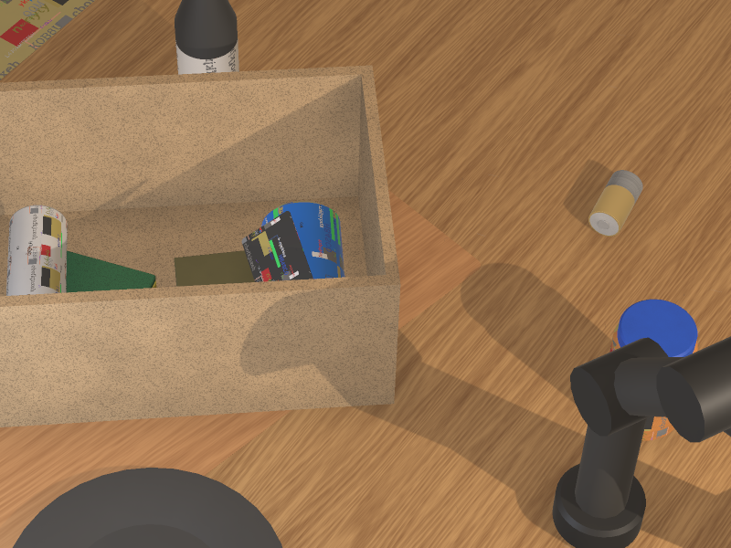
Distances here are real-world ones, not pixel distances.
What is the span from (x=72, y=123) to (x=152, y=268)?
15.7 centimetres

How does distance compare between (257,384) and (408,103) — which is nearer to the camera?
(257,384)

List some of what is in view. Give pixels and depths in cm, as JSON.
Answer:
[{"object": "card", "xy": [277, 251], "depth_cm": 166.8}]

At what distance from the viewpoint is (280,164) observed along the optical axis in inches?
71.49

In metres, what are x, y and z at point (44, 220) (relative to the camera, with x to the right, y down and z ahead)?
(-0.294, -0.049, 1.735)

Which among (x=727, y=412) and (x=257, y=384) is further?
(x=257, y=384)

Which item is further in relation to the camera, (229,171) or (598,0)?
(598,0)

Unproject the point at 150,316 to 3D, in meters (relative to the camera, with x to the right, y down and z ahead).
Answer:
(-0.179, 0.035, 1.579)

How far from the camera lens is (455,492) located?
1648 mm

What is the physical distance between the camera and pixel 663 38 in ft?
6.62

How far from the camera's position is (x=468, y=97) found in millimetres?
1955

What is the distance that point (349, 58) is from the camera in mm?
1987

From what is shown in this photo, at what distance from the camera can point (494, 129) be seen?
6.321 feet

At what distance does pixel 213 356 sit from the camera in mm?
1629

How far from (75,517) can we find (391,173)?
1.617ft

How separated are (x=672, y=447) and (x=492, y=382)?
0.17 metres

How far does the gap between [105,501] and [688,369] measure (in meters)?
0.55

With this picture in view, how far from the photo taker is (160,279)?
5.869 feet
